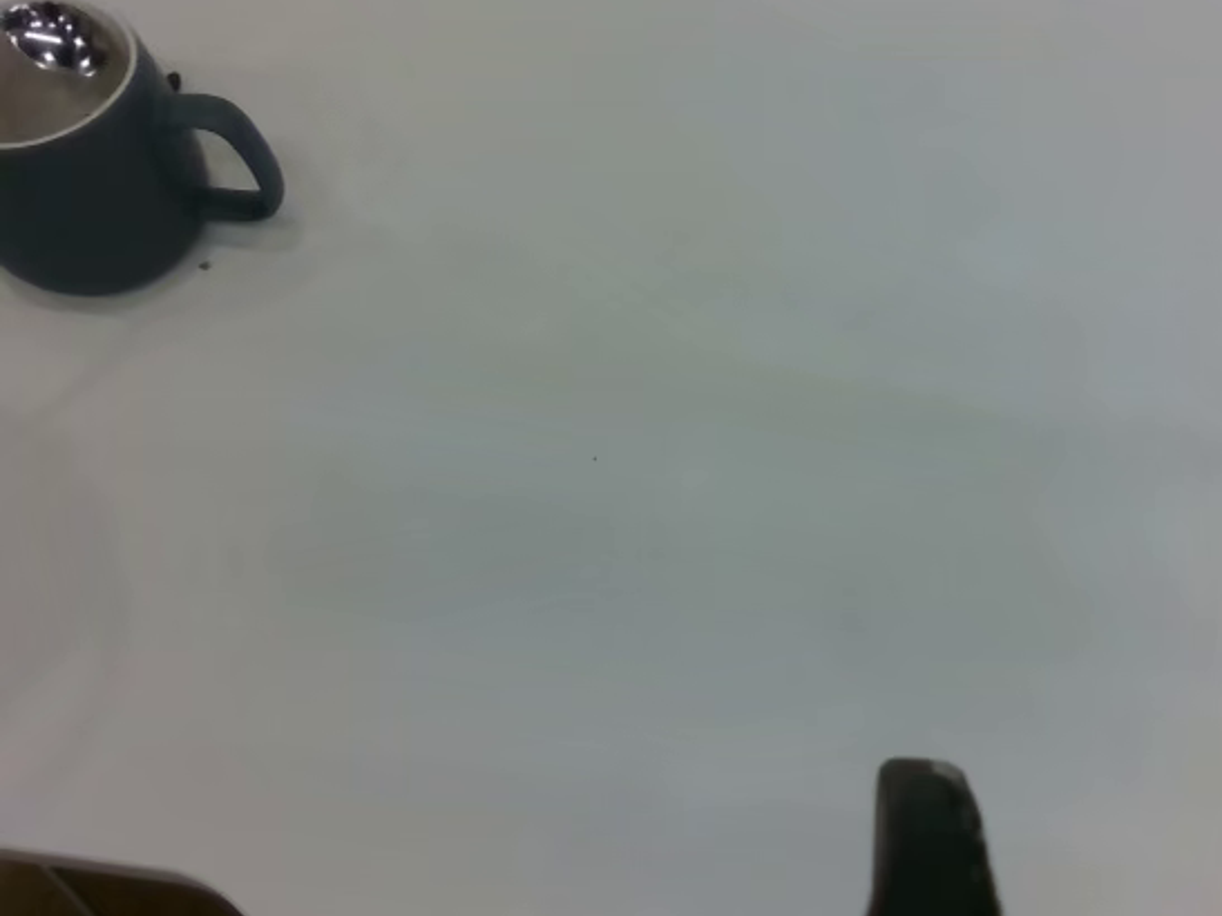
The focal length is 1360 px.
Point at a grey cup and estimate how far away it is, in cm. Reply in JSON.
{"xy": [90, 204], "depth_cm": 51.6}
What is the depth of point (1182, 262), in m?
0.583
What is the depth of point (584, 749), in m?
0.474
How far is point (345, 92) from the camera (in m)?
0.623
